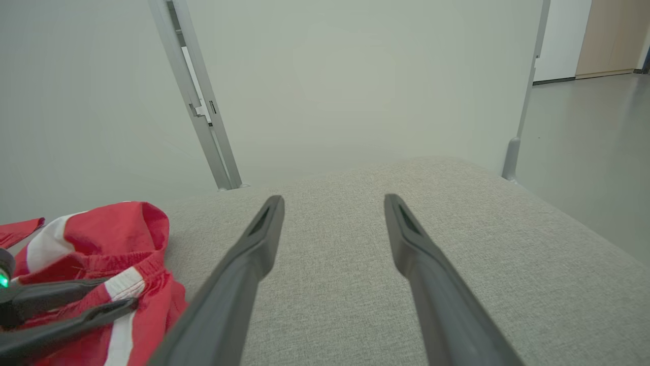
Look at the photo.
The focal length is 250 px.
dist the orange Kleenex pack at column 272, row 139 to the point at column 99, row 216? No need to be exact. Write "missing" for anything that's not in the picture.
missing
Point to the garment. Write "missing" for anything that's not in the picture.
column 96, row 229
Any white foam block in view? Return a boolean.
False
